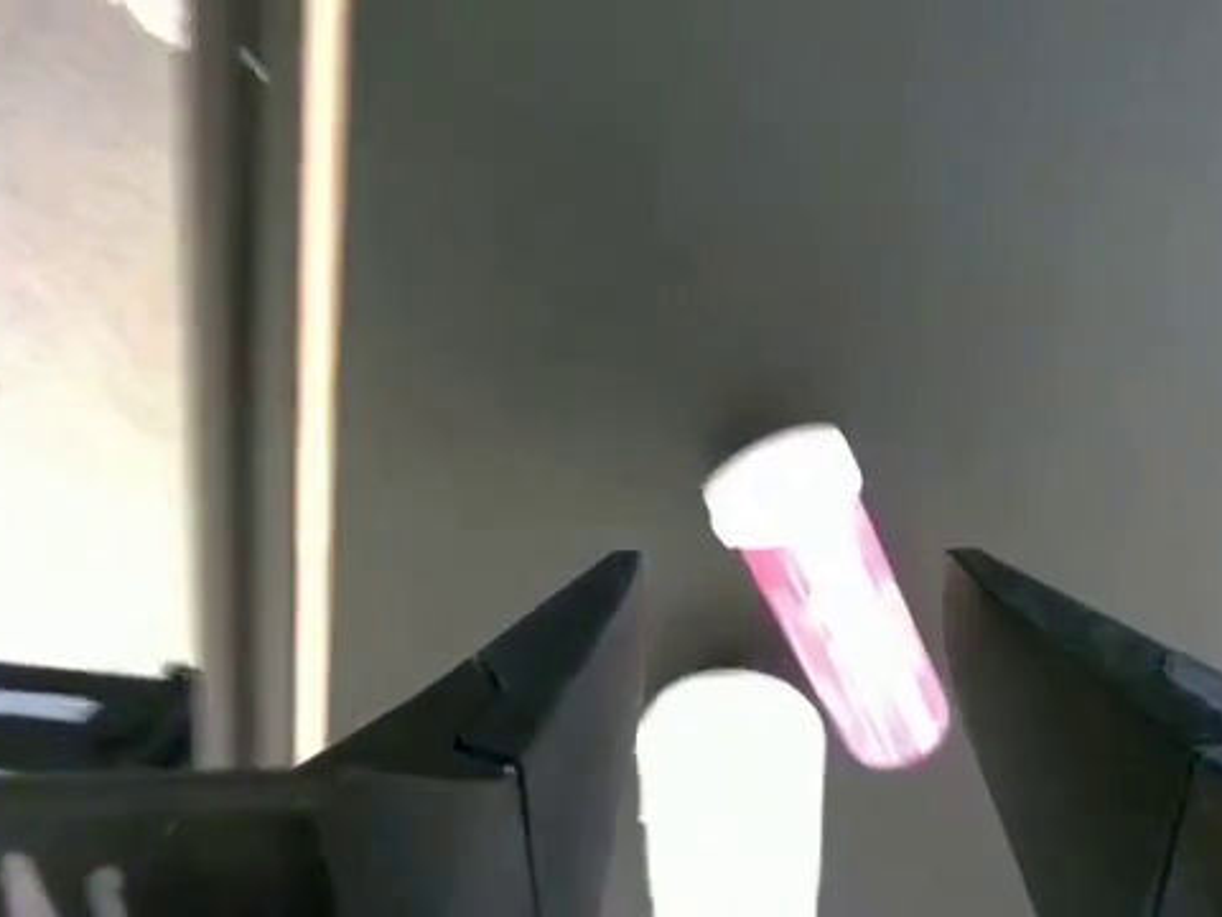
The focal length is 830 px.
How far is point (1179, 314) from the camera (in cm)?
15.4
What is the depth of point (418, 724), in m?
0.064
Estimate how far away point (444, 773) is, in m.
0.057
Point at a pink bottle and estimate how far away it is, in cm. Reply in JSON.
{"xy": [785, 487], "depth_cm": 14.1}
